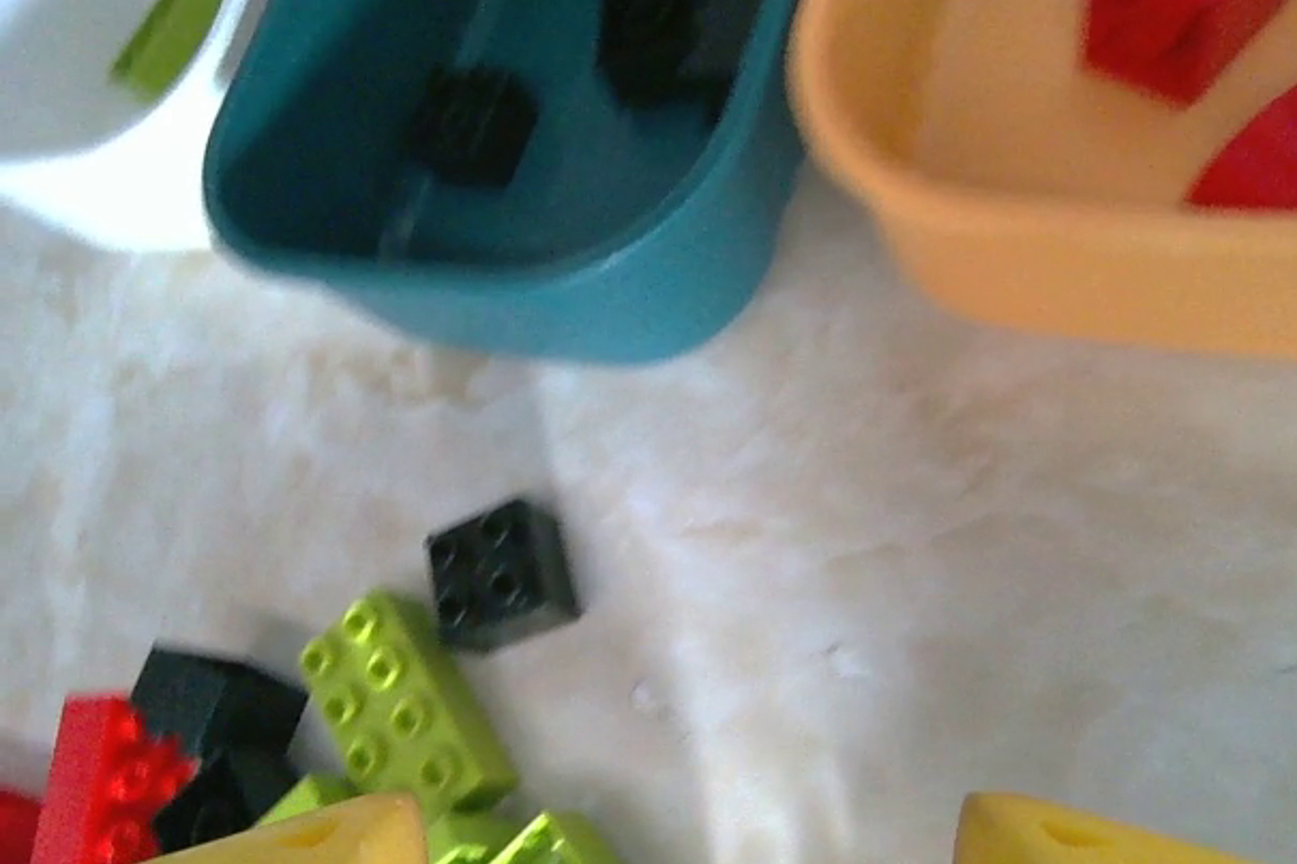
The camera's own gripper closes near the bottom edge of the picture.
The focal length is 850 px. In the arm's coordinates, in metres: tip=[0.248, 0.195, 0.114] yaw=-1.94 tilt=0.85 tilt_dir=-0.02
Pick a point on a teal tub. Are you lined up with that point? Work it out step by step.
Teal tub: at (579, 294)
Going straight down, the gripper lands at: (860, 823)
Gap right in the image ≈ -0.044 m
Gap up in the image ≈ 0.110 m
Image right, in the arm's axes = (cos(yaw), sin(yaw)) = (cos(-1.94), sin(-1.94)) = (-0.361, -0.933)
Image up, in the arm's axes = (-sin(yaw), cos(yaw)) = (0.933, -0.361)
Move = gap right × image right + gap up × image up = -0.044 × (-0.361, -0.933) + 0.110 × (0.933, -0.361) = (0.119, 0.001) m
New position = tip + move = (0.248, 0.195) + (0.119, 0.001) = (0.367, 0.196) m
Length of the move = √(0.119² + 0.001²) = 0.119 m
Lined up (within 0.02 m)? 0.119 ≥ 0.02, so no
